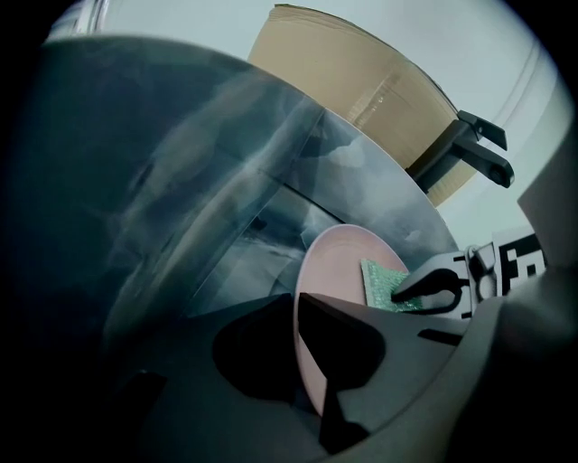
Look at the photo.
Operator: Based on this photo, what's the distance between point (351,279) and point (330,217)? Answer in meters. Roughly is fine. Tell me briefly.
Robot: Around 0.11 m, point to point.
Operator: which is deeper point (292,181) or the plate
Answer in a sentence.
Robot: Point (292,181) is further.
